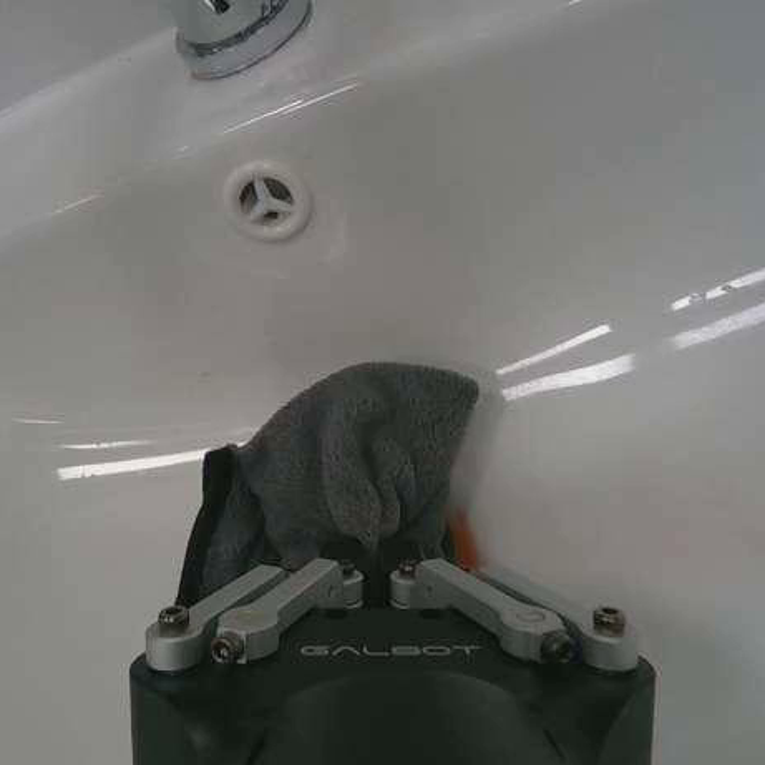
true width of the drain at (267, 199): 2.6 cm.
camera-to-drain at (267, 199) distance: 20.4 cm.
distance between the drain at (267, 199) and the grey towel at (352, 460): 8.7 cm.
